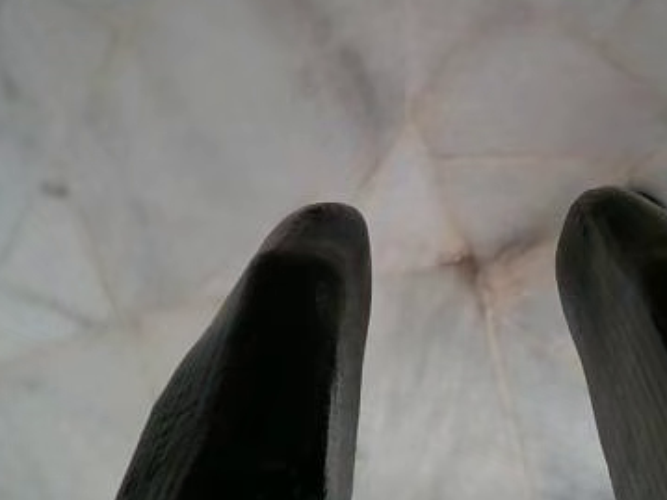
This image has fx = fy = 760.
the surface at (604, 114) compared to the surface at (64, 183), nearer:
the surface at (604, 114)
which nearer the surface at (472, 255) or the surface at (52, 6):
the surface at (472, 255)
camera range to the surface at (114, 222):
83 cm
